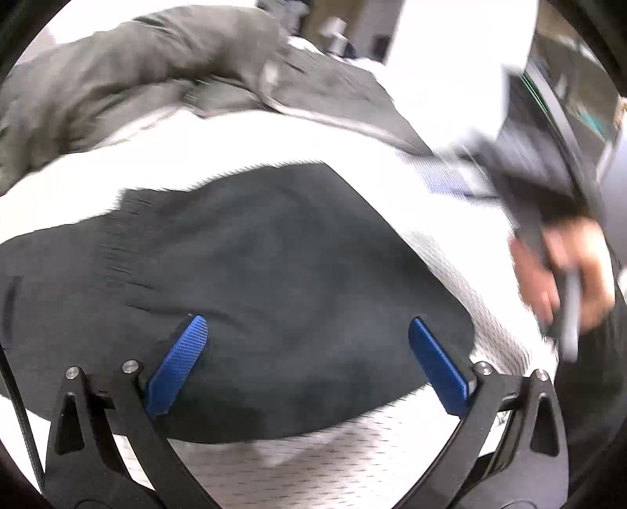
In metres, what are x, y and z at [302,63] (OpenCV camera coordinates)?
(-0.022, -0.535, 0.548)

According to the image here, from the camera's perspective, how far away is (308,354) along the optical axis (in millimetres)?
172

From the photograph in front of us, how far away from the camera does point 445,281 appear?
284mm

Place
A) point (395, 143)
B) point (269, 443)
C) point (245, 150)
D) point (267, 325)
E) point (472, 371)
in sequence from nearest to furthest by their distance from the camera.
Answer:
point (472, 371), point (269, 443), point (267, 325), point (245, 150), point (395, 143)

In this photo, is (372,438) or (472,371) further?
(372,438)

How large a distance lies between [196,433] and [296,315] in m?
0.12

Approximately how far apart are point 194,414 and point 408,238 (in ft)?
1.09

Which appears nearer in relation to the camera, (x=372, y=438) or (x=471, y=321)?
(x=372, y=438)

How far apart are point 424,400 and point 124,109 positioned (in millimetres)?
750

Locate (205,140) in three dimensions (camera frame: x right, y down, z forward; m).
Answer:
(-0.206, -0.217, 0.414)

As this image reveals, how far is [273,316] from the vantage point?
7.27 inches

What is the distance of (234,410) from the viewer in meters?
0.13

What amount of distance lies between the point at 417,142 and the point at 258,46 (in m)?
0.56

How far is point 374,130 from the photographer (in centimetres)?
58.9

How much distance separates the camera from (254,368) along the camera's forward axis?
0.512ft

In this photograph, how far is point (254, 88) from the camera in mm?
554

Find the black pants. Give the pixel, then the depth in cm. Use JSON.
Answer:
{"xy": [274, 274], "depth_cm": 21.0}

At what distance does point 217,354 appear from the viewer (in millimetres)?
156
